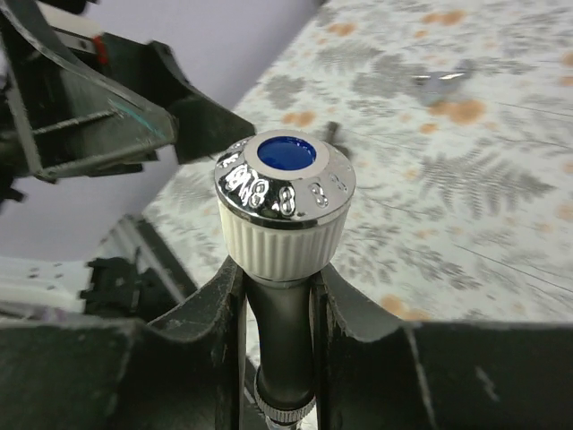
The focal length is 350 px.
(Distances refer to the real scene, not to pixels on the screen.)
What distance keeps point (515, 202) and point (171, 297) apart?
534mm

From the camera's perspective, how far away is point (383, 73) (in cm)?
61.8

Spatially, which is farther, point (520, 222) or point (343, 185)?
point (520, 222)

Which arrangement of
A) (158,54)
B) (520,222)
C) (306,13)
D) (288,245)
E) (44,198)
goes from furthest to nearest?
(306,13) → (44,198) → (520,222) → (158,54) → (288,245)

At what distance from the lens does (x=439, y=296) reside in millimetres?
402

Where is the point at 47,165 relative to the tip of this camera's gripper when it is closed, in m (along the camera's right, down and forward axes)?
(-0.127, -0.045, 0.039)

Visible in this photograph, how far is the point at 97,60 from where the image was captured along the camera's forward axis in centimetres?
24.8

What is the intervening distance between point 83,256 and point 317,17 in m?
0.783

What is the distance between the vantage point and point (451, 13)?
604mm

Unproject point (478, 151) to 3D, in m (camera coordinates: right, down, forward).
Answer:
(0.256, -0.085, 0.461)

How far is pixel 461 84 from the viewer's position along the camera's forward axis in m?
0.524

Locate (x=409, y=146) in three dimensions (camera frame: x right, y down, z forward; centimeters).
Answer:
(18.5, -10.4, 51.9)

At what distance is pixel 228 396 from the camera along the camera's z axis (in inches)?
3.07

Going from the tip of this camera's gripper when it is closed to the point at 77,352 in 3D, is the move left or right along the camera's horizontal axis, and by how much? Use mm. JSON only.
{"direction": "left", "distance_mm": 18}

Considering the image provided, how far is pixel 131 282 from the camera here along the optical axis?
52.4 cm

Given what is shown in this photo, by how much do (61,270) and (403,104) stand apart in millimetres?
570

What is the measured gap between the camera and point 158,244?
716mm

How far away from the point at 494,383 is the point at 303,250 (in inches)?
2.45

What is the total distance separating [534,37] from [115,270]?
700 mm

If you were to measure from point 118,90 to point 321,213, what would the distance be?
14.8 centimetres

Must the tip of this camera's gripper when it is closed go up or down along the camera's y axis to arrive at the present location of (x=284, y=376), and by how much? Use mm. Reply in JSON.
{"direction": "down", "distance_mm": 39}

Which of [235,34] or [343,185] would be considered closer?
[343,185]

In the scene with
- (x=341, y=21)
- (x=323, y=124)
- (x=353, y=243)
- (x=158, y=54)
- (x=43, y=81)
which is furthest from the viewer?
(x=341, y=21)

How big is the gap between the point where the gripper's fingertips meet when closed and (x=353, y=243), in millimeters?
356

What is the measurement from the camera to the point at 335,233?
0.094 m

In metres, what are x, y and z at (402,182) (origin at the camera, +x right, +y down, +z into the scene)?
(0.167, -0.048, 0.497)

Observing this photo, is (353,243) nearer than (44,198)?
Yes
